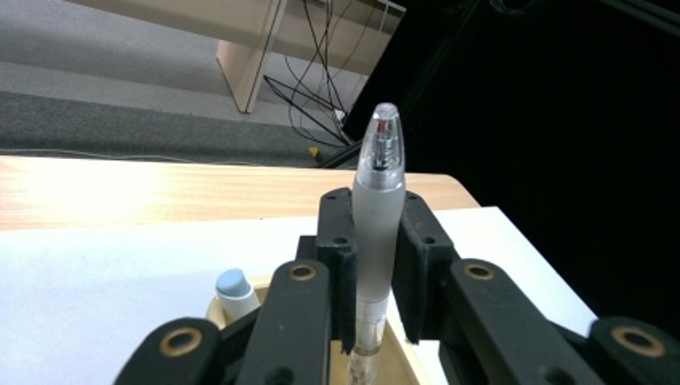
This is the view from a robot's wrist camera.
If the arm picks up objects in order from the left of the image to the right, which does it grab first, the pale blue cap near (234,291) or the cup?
the pale blue cap
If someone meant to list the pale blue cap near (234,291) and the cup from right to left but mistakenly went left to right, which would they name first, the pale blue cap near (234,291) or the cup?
the pale blue cap
